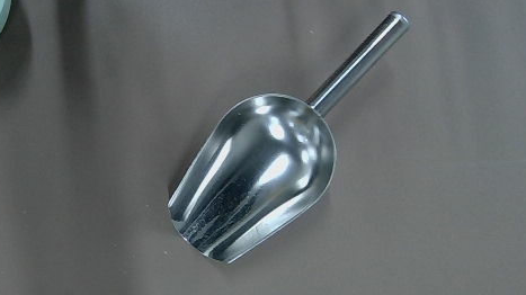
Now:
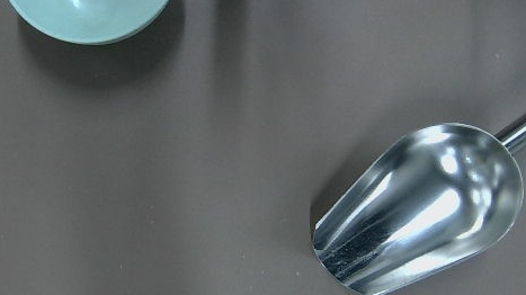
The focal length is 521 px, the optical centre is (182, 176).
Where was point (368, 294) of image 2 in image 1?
[227, 260]
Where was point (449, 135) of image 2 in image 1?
[271, 106]
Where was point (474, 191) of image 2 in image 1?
[302, 151]
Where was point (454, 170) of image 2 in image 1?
[282, 135]
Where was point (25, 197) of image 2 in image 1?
out of view
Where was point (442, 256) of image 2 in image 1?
[282, 213]
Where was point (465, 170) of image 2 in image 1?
[292, 133]
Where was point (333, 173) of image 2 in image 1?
[184, 156]
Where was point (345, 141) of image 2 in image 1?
[190, 125]
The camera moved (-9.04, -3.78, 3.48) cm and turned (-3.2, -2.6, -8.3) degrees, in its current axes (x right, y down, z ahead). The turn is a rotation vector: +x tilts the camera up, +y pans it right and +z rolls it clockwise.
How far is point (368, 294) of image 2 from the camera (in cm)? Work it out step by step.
Match in image 1: (227, 260)
Lens distortion: small
With the camera's turn undone = (227, 260) rotated by (3.2, 2.6, 8.3) degrees = (240, 238)
Disparity in x = 240 − 368 = -128 px
Pixels from centre = 240 − 182 = 58 px
Depth = (focal length × move right − pixels from centre × move ahead) / disparity = (521 × (-9.04) − 58 × 3.48) / (-128) = (-4709.84 − 201.84) / (-128) = -4911.68 / (-128) = 38.4 cm
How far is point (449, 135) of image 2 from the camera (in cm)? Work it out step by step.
Match in image 1: (271, 106)
Lens distortion: small
With the camera's turn undone = (271, 106) rotated by (3.2, 2.6, 8.3) degrees = (308, 91)
Disparity in x = 308 − 449 = -141 px
Pixels from centre = 308 − 182 = 126 px
Depth = (focal length × move right − pixels from centre × move ahead) / disparity = (521 × (-9.04) − 126 × 3.48) / (-141) = (-4709.84 − 438.48) / (-141) = -5148.32 / (-141) = 36.5 cm
